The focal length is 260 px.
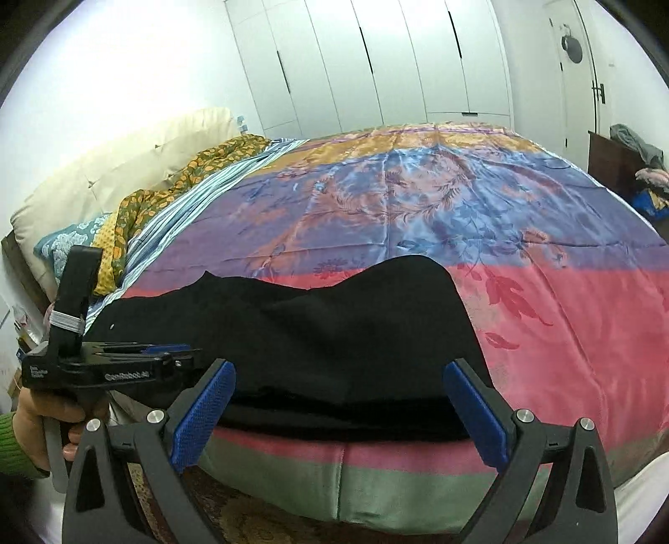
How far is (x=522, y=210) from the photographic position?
1.175 feet

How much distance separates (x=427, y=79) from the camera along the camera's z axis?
1513mm

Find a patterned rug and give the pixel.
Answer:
(251, 527)

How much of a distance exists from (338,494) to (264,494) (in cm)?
7.7

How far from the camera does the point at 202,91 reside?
1285mm

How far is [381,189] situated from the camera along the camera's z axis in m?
0.542

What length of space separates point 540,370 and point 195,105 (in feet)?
6.866

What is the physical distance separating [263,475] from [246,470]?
0.061ft

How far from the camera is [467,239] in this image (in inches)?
13.24

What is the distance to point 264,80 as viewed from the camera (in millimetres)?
1764

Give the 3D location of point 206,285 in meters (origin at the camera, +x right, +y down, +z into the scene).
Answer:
(-0.209, -0.004, 0.372)

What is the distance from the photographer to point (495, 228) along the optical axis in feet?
1.113

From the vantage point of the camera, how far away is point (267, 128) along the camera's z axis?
2122mm

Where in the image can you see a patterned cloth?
(175, 188)

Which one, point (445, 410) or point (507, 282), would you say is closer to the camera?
point (445, 410)

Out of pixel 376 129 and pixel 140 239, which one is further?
pixel 376 129

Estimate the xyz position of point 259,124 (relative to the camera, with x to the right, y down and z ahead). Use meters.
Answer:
(-0.768, -1.581, 2.047)

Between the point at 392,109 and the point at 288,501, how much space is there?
241.1cm

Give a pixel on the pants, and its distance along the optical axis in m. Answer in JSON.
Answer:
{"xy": [334, 334], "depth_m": 0.216}

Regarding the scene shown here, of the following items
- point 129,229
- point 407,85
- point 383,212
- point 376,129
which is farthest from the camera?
point 407,85
